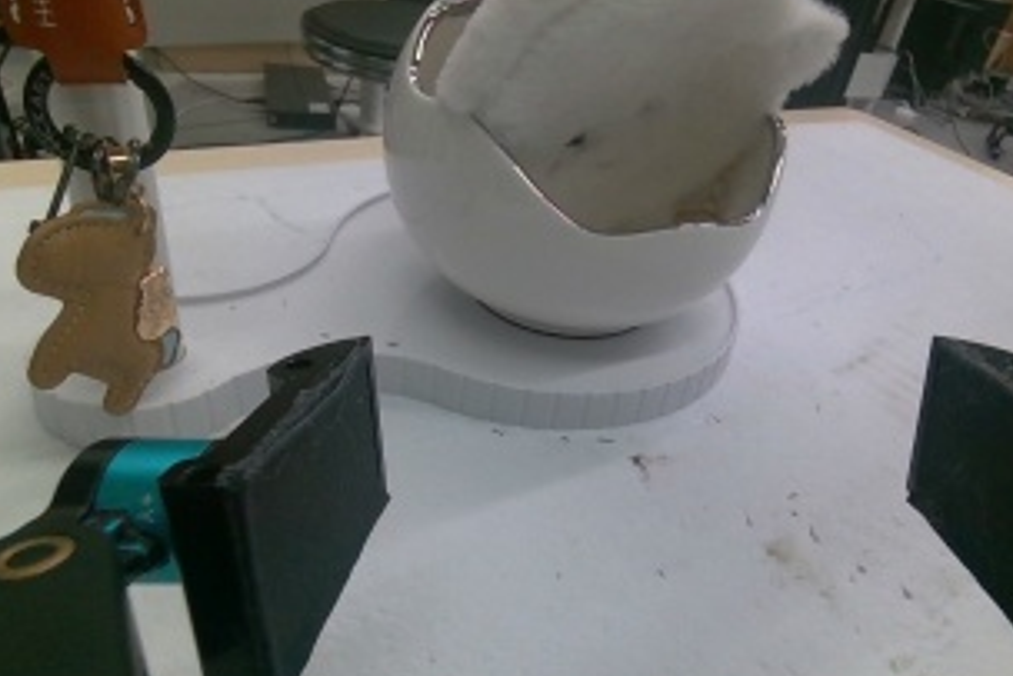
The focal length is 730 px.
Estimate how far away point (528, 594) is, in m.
0.187
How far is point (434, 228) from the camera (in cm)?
22.7
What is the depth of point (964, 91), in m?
3.539
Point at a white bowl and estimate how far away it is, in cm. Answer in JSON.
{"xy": [581, 281], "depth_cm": 22.0}
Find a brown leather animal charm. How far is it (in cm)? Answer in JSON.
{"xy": [91, 248], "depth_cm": 17.8}
